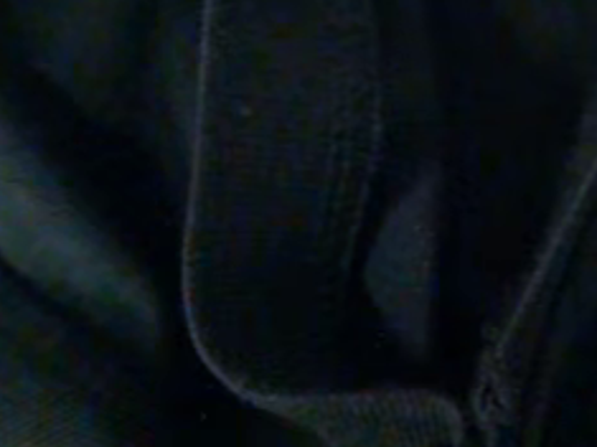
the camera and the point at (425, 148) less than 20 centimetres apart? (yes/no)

Yes.

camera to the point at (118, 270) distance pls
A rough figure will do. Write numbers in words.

Thirteen centimetres.

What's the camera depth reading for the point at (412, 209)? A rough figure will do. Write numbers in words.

Twelve centimetres.

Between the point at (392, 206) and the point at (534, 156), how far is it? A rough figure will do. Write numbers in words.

Two centimetres.

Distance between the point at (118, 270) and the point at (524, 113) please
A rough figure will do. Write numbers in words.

Seven centimetres.

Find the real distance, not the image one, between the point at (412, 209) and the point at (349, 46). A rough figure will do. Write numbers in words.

Three centimetres.

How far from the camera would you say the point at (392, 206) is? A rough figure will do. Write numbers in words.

Thirteen centimetres.

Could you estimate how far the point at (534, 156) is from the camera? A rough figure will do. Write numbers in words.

Twelve centimetres.

